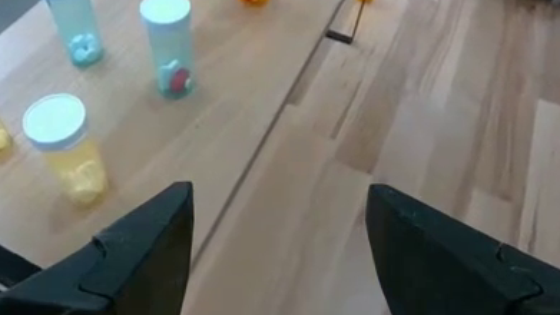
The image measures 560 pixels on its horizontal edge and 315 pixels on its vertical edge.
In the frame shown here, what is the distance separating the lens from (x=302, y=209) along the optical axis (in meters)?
0.412

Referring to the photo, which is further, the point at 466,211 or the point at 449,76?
the point at 449,76

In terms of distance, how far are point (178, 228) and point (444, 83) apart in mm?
476

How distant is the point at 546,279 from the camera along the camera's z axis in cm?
6.8

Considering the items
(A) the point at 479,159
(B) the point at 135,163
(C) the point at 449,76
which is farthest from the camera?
(C) the point at 449,76

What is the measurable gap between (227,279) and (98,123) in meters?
0.172

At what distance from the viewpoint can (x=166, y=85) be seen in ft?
0.906

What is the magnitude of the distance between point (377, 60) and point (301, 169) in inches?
6.75

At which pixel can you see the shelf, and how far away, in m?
(258, 108), 0.283 m

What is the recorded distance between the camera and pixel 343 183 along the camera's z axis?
43.0 cm

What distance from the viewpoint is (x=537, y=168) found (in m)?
0.458

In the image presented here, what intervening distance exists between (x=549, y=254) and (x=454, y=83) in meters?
0.193

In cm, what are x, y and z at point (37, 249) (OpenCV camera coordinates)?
(-11.9, 4.5, 22.1)

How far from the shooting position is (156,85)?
286 mm

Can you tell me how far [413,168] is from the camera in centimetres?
44.6

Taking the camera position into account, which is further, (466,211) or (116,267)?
(466,211)

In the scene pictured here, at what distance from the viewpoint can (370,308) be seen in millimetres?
372

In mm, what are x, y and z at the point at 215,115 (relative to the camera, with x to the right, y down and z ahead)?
(-39, -26, 277)
